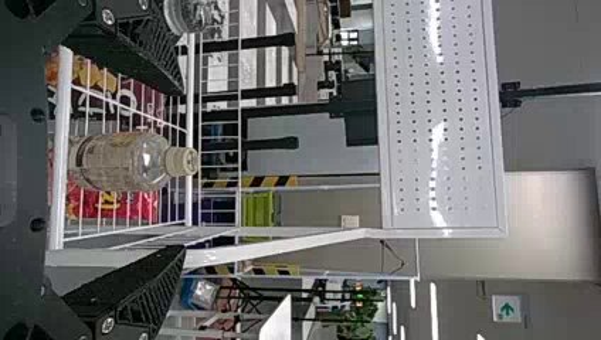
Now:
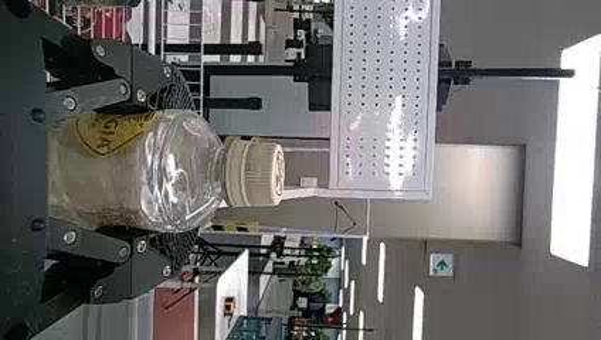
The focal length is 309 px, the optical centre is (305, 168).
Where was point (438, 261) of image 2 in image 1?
[502, 304]
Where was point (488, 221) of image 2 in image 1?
[559, 258]
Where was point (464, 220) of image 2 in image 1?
[529, 256]
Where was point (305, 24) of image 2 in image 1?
[335, 66]
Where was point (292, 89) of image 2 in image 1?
[329, 126]
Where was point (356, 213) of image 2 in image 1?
[403, 252]
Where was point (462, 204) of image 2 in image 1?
[525, 239]
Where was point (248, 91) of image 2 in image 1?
[284, 131]
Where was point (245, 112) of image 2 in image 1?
[282, 152]
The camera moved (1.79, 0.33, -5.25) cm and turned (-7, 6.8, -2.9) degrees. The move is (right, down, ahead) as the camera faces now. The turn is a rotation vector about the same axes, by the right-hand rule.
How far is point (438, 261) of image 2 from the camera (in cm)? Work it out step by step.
Match in image 1: (502, 304)
Lens distortion: small
Corrected for the turn = (502, 304) rotated by (7, -6.8, 2.9) degrees = (441, 262)
Parallax in x = 441 - 438 = 3 px, too small to triangulate
Depth by eye: about 301.8 cm
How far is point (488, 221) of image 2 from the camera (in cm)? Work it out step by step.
Match in image 1: (559, 258)
Lens distortion: small
Corrected for the turn = (559, 258) rotated by (7, -6.8, 2.9) degrees = (494, 223)
Parallax in x = 494 - 488 = 6 px, too small to triangulate
Depth by eye: about 214.0 cm
